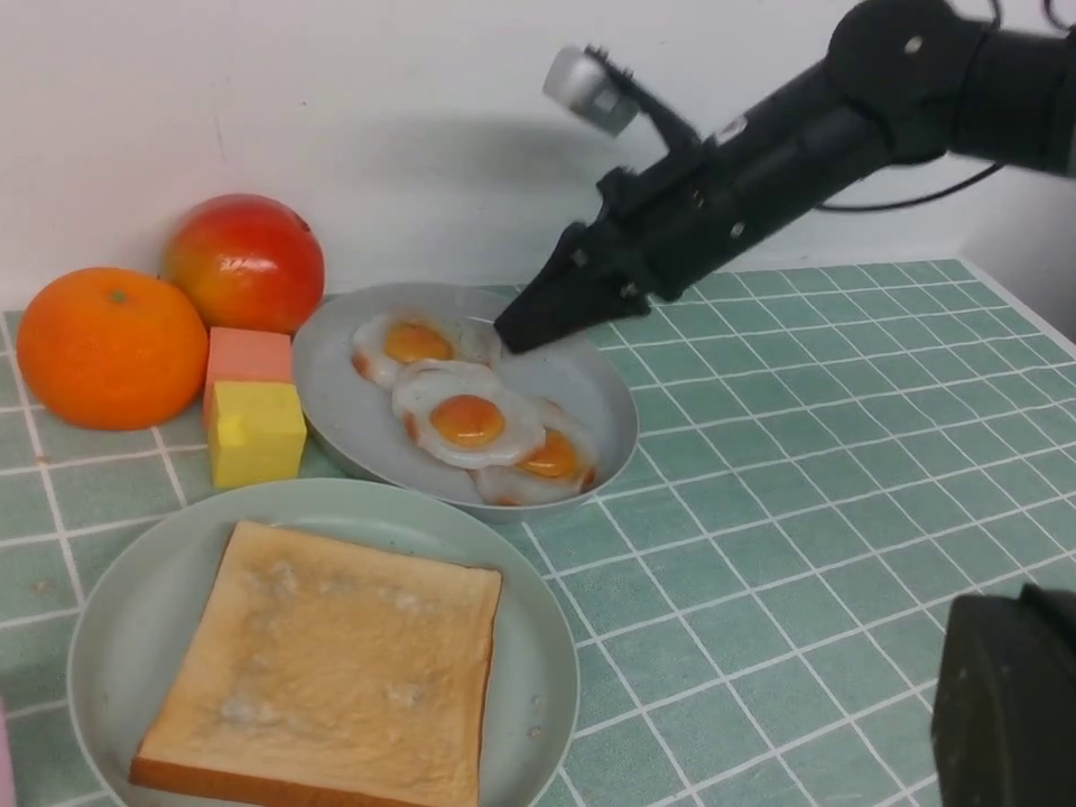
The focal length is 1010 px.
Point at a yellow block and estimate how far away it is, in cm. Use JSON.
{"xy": [259, 427], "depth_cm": 44.1}
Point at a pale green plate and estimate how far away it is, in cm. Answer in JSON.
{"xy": [150, 595], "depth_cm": 39.2}
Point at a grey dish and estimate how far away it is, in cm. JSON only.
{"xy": [563, 373], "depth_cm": 58.7}
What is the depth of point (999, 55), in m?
0.412
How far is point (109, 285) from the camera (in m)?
0.443
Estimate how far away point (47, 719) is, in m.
0.347
